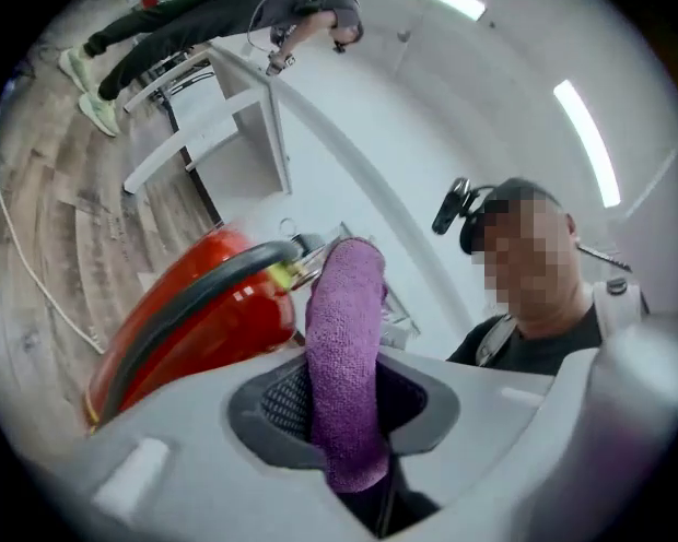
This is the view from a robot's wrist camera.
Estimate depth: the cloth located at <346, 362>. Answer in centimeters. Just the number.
7
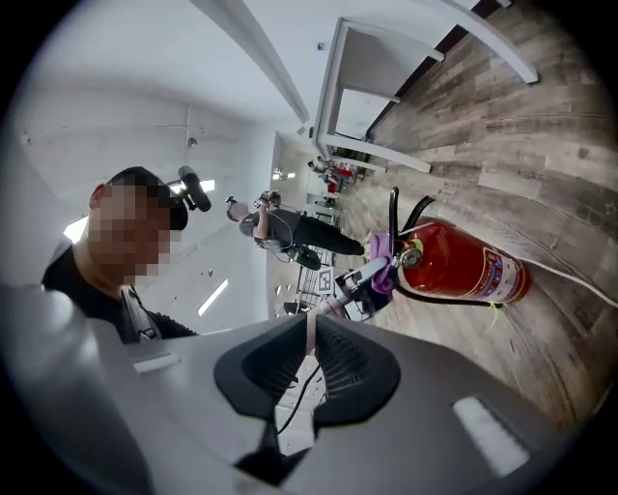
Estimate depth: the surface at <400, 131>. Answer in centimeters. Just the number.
114
